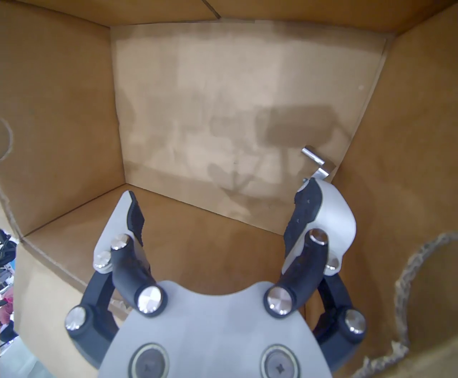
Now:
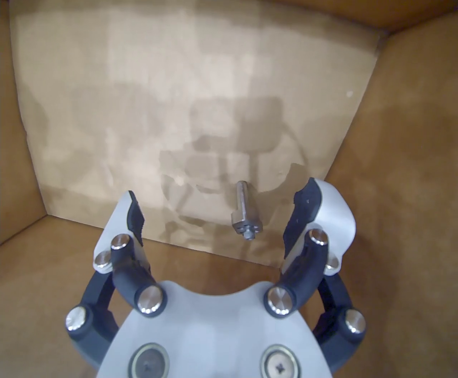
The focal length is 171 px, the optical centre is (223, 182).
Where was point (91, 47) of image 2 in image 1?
[167, 63]
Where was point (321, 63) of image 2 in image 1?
[336, 66]
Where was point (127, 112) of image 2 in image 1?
[189, 108]
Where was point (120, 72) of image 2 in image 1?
[185, 81]
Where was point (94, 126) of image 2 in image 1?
[165, 119]
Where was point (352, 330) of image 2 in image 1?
on the gripper
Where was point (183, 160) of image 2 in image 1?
[225, 145]
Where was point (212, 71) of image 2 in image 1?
[249, 77]
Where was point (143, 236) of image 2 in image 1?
[191, 204]
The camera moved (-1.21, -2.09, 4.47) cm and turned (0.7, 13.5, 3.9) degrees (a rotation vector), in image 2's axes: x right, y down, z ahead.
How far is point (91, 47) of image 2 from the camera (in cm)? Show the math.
Match in image 1: (167, 63)
Lens distortion: too large to triangulate
Depth: about 11.9 cm
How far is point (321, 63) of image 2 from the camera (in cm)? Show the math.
Match in image 1: (336, 66)
Lens distortion: too large to triangulate
Depth: about 11.0 cm
